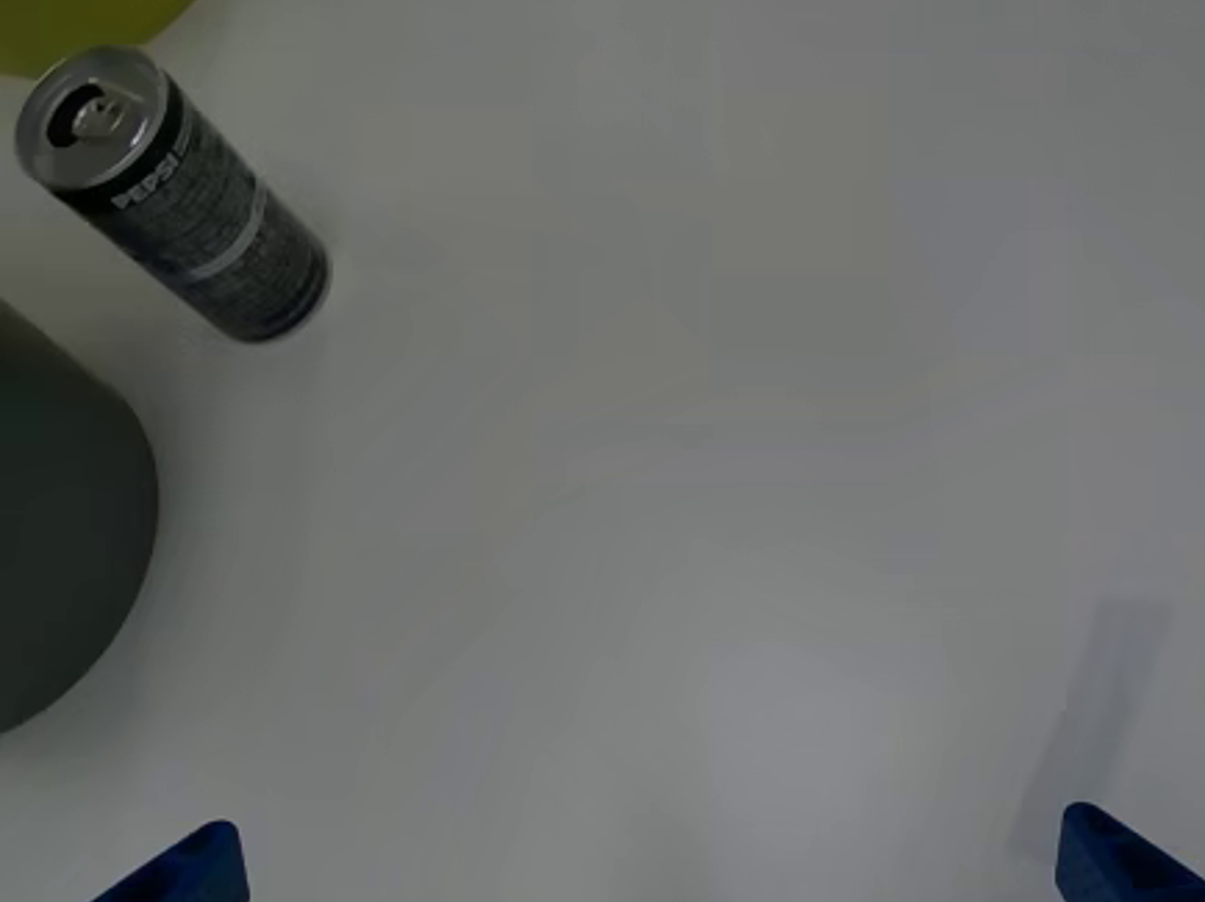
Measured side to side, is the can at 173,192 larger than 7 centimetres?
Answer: no
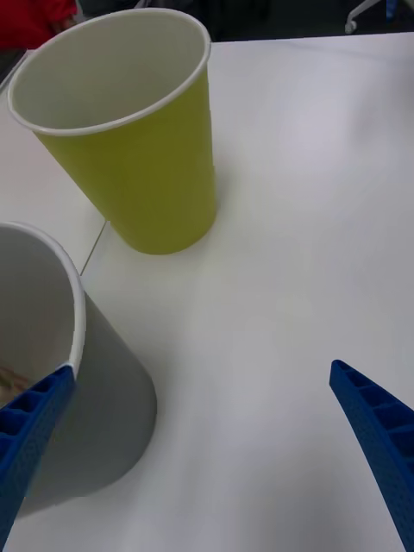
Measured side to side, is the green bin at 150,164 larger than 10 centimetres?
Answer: yes
